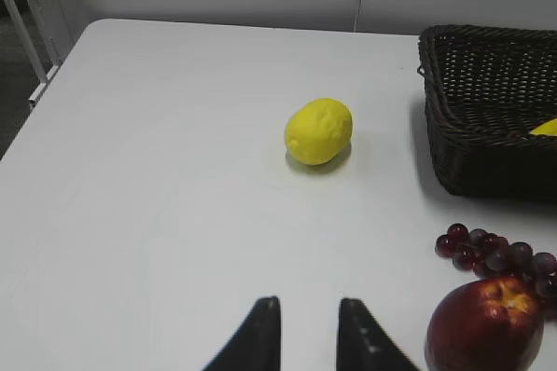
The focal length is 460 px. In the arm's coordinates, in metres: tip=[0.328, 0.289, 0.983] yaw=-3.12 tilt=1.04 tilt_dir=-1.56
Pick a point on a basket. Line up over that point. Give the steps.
Basket: at (485, 158)
Going straight down, the gripper lands: below the picture
Gap right in the picture ≈ 0.157 m
Gap up in the picture ≈ 0.230 m
Picture right, in the arm's axes = (cos(yaw), sin(yaw)) = (cos(-3.12), sin(-3.12)) = (-1.000, -0.022)
Picture up, in the arm's axes = (-sin(yaw), cos(yaw)) = (0.022, -1.000)
Move = gap right · picture right + gap up · picture up = 0.157 · (-1.000, -0.022) + 0.230 · (0.022, -1.000) = (-0.152, -0.233) m
New position = tip + move = (0.328, 0.289) + (-0.152, -0.233) = (0.176, 0.056) m
Length of the move = √((-0.152)² + (-0.233)²) = 0.278 m
Lined up before moving (within 0.02 m)? 0.278 ≥ 0.02, so no
